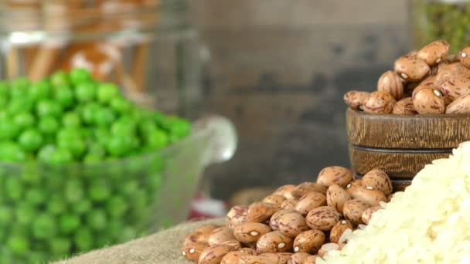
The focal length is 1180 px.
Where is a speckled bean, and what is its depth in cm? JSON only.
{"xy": [250, 231], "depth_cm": 43.4}
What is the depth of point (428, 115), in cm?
43.3
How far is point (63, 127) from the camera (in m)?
0.62
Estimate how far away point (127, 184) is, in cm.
59.7
